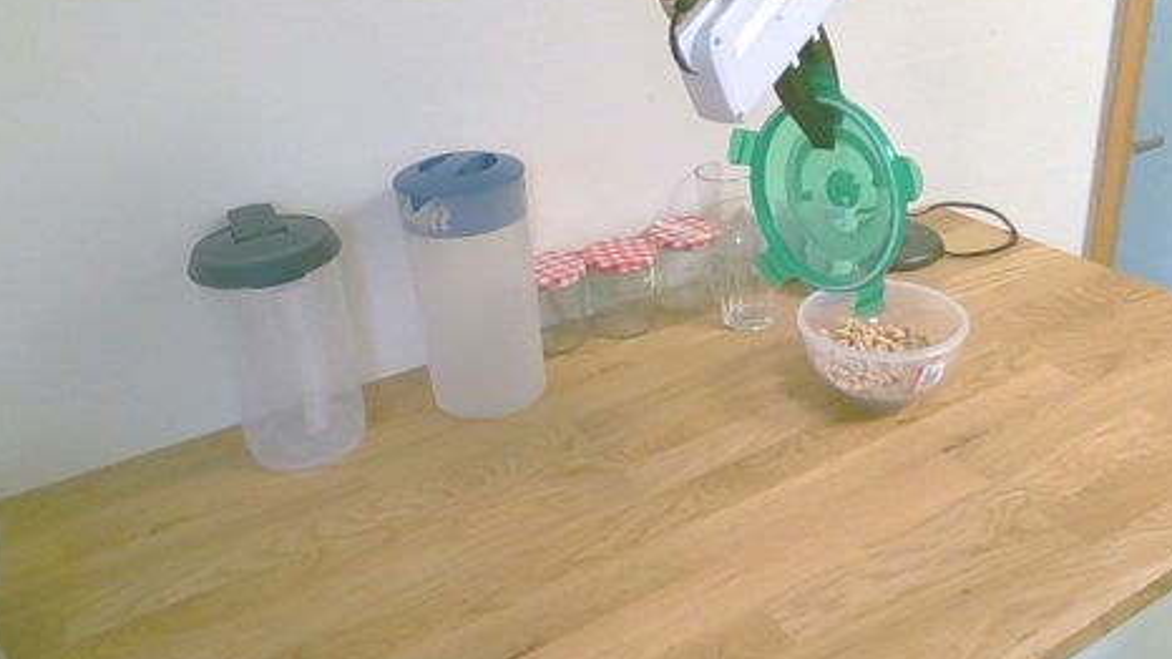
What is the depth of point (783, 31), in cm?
70.7
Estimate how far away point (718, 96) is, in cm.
67.9
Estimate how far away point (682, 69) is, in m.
0.684
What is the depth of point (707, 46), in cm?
65.8
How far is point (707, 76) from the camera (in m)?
0.671
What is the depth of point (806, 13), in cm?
72.0
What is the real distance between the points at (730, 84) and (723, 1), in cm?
5.5
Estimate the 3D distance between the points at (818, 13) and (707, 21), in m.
0.117
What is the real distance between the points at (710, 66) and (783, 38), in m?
0.076
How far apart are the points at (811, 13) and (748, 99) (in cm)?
8.8
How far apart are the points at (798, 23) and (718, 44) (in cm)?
8.7
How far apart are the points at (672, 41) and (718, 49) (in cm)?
3.2
